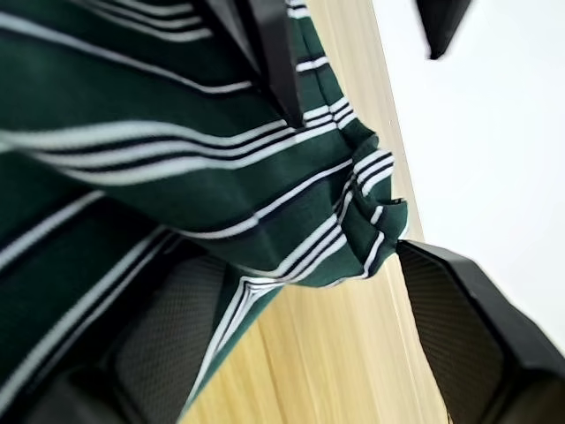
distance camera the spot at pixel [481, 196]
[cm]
54.2 cm.
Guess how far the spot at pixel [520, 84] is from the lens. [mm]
I'd estimate 483 mm.
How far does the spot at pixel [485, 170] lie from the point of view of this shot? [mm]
It's about 532 mm away.
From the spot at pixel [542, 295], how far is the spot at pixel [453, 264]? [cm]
65.0 cm
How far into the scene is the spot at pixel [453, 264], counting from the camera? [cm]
It's 6.7 cm away.
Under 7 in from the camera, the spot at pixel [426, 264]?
yes
